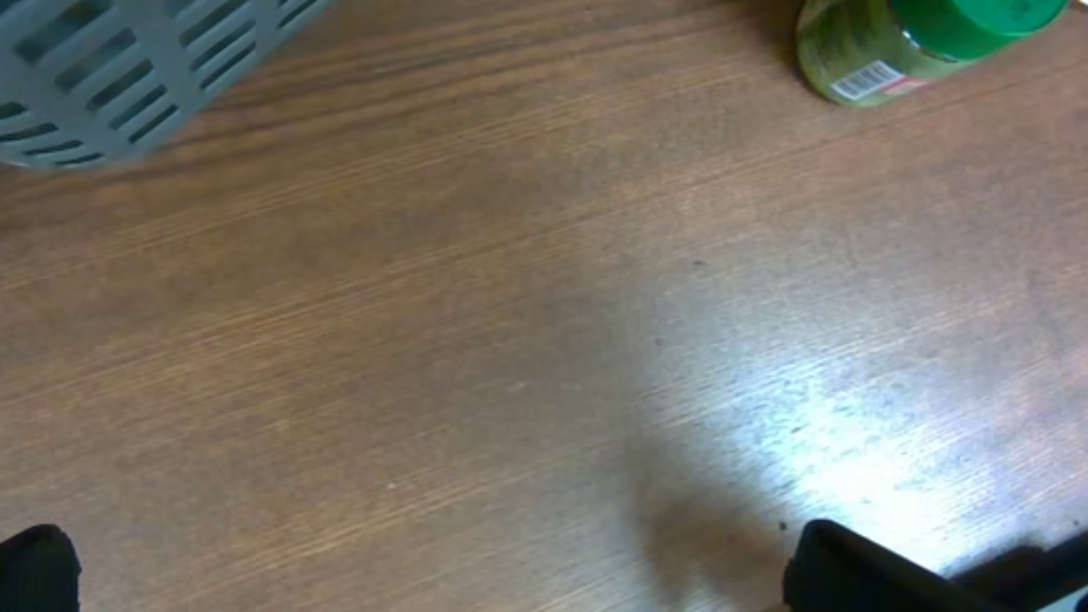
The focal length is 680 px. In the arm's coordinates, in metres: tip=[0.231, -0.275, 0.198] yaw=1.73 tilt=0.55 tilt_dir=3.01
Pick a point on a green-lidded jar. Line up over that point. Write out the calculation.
Green-lidded jar: pixel (940, 3)
Going straight down, the gripper lands at: (375, 429)
Error right in the image ≈ 0.213 m
Error up in the image ≈ 0.170 m
Image right, in the arm's axes = (cos(yaw), sin(yaw)) = (cos(1.73), sin(1.73)) = (-0.159, 0.987)
Image up, in the arm's axes = (-sin(yaw), cos(yaw)) = (-0.987, -0.159)
Move = error right × image right + error up × image up = 0.213 × (-0.159, 0.987) + 0.170 × (-0.987, -0.159) = (-0.202, 0.183) m
Target = tip + move = (0.231, -0.275) + (-0.202, 0.183) = (0.029, -0.092) m
Distance to move = √((-0.202)² + 0.183²) = 0.273 m
Lined up before the move (within 0.02 m)? 0.273 ≥ 0.02, so no
